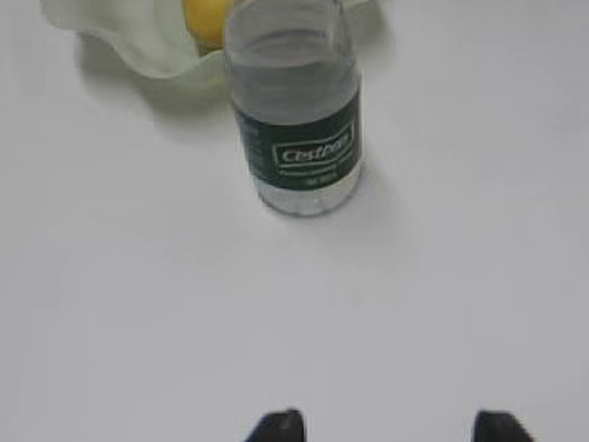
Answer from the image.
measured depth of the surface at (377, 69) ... 513mm
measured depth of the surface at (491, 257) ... 427mm
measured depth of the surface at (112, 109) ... 509mm
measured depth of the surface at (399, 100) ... 496mm
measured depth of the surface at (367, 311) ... 414mm
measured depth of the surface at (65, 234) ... 457mm
